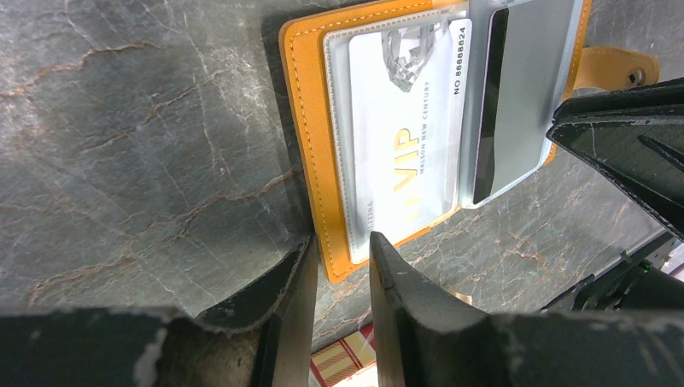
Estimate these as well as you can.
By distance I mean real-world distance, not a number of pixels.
Straight-line distance, the spot at <474, 70> to the spot at <625, 67>: 89 millimetres.
Relative to the spot at <620, 374>, the spot at <561, 17> is further back by 126 millimetres.
Of the two, the spot at <671, 8> and the spot at <625, 67>, the farther is the spot at <671, 8>.
From where the picture was taken, the spot at <666, 245> is about 434 millimetres away.
Of the spot at <474, 70> and the spot at <318, 43>, the more distant from the viewpoint is the spot at <474, 70>.
The spot at <561, 17> and the spot at <620, 374> are 171 millimetres apart.
The distance separating the spot at <671, 8> and the spot at <666, 245> is roughly 334 millimetres.
